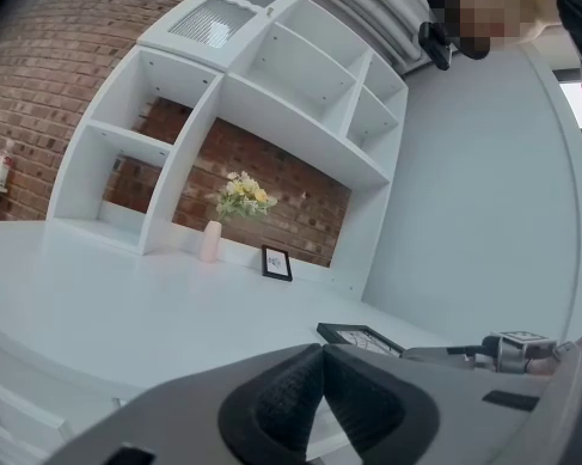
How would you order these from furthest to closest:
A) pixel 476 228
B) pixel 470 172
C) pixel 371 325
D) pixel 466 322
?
1. pixel 470 172
2. pixel 476 228
3. pixel 466 322
4. pixel 371 325

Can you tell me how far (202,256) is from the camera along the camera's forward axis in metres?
0.52

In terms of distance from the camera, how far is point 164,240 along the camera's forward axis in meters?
0.54

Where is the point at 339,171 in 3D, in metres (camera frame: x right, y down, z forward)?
(0.206, -0.269, 0.751)

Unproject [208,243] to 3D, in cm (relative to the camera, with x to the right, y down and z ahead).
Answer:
(-24.6, 2.9, 52.7)

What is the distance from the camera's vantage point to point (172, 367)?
111 millimetres

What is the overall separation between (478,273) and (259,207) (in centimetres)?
86.9

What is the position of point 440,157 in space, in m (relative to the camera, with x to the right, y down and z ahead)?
(0.812, -0.454, 0.779)

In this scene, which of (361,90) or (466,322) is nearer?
(466,322)

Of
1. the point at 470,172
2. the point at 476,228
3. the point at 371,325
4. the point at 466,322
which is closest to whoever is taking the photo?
the point at 371,325

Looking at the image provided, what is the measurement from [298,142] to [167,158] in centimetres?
44.1

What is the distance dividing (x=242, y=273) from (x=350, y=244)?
476mm

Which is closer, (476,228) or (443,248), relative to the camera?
(476,228)

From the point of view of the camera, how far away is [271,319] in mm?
266

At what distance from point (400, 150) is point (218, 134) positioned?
43.69 inches

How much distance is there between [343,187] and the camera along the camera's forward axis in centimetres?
95.6

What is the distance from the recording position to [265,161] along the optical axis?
0.78 metres

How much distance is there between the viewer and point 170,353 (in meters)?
0.13

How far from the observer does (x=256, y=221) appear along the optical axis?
0.77 meters

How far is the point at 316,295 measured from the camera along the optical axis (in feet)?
1.71

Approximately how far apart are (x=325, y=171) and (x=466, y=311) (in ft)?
2.81

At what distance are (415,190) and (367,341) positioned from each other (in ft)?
3.19

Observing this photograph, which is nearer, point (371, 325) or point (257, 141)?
point (371, 325)
